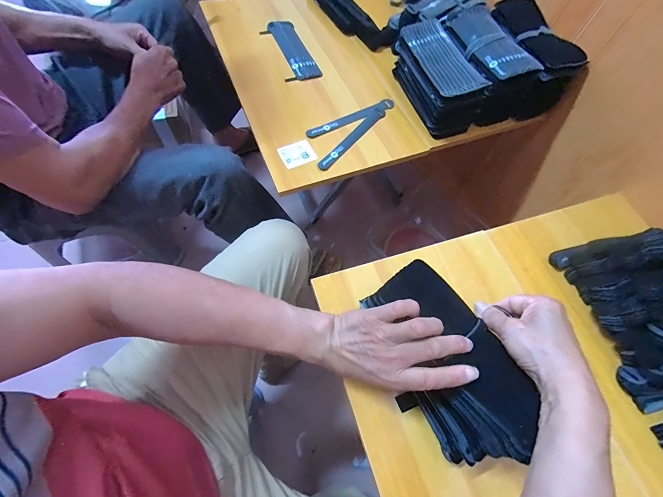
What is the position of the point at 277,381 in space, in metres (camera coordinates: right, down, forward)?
(-0.143, 0.354, 0.806)

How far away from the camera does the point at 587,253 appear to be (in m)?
0.442

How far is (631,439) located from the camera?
39.0 cm

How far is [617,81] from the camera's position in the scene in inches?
20.71

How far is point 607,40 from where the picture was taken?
52.2cm

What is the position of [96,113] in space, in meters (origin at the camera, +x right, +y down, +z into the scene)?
(-0.511, -0.293, 0.659)

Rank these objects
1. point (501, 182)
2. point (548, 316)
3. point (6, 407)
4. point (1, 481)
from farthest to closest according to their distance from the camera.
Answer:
point (501, 182)
point (548, 316)
point (6, 407)
point (1, 481)

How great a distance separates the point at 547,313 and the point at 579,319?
0.208 metres

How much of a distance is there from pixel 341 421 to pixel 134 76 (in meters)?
0.888

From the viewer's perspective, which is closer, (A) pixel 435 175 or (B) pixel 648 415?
(B) pixel 648 415

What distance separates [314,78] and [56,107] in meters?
0.522

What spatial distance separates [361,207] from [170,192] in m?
0.662

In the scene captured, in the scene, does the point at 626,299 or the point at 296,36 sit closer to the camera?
the point at 626,299

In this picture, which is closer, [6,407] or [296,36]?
[6,407]

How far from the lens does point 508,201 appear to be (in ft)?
3.058

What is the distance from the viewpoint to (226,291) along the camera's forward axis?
0.324 m

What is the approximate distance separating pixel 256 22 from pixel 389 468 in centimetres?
95.8

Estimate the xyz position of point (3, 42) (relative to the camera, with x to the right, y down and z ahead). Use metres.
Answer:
(-0.530, -0.333, 0.490)

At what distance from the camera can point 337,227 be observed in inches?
42.44

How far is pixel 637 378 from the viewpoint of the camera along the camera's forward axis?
39.5cm

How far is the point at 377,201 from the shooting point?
1.049 metres

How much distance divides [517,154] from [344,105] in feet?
1.773

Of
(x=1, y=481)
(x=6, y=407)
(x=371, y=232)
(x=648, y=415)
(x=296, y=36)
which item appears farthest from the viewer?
(x=371, y=232)
